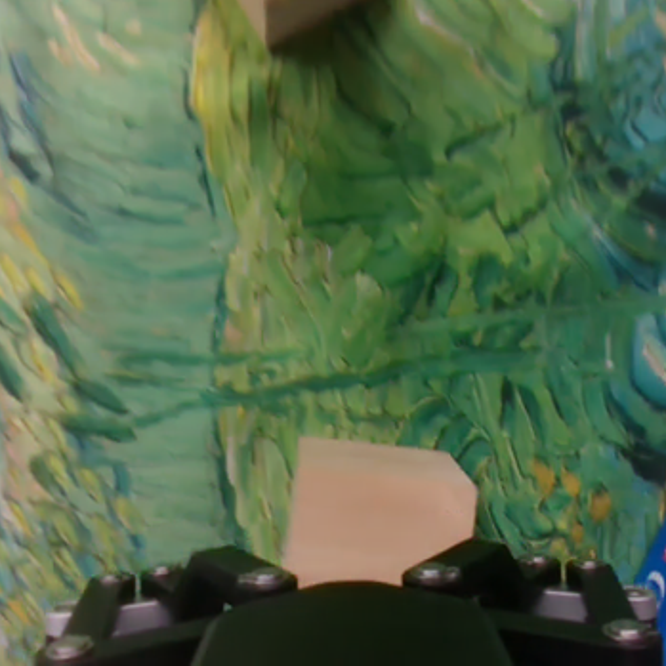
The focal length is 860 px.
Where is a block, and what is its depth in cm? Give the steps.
Position in the image: (382, 497)
Opposite edges: (292, 509), (472, 529)
Span in pixels = sqrt((472 - 292)^2 + (529 - 509)^2) = 181 px
Physical span ≈ 5.9 cm
Distance from the camera = focal length * physical span / span in pixels = 860 * 5.9 / 181 = 28.0 cm
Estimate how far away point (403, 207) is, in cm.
33.8
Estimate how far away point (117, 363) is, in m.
0.329
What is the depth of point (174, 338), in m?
0.331
